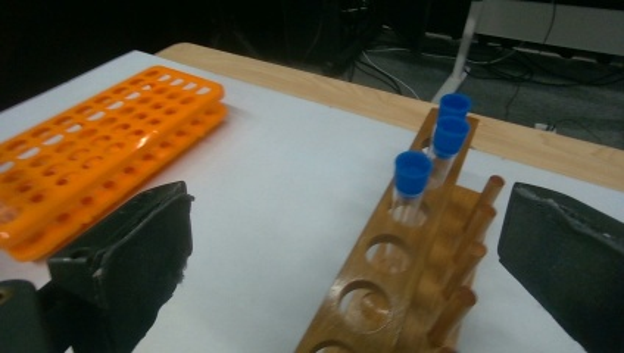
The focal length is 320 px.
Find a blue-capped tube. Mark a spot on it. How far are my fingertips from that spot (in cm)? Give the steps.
Where the fingertips would meet: at (336, 194), depth: about 11.2 cm
Blue-capped tube: at (412, 163), depth: about 14.6 cm
Forward = object depth - fingertip depth = 14.6 - 11.2 = 3.4 cm
Right of the fingertips: about 3.8 cm
Down from the fingertips: about -1.2 cm
Straight-line distance = sqrt(forward^2 + right^2 + down^2) = sqrt(3.4^2 + 3.8^2 + (-1.2)^2) = 5.2 cm
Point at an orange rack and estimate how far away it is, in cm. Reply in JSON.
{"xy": [77, 162], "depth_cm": 28.0}
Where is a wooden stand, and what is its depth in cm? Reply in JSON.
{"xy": [399, 299], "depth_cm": 14.2}
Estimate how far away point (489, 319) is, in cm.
21.4
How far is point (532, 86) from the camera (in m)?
1.552
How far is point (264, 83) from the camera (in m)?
0.499
